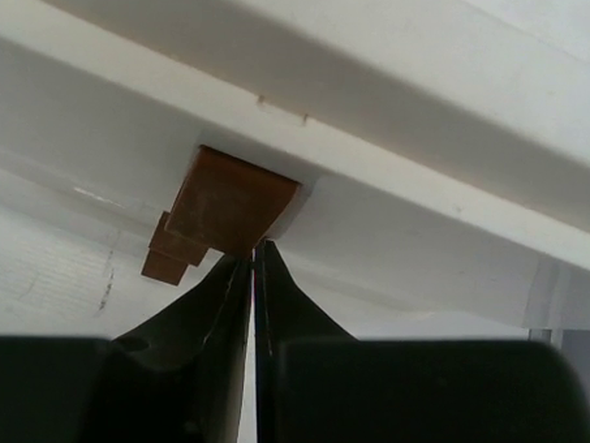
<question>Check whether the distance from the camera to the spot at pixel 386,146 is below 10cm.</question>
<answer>Yes</answer>
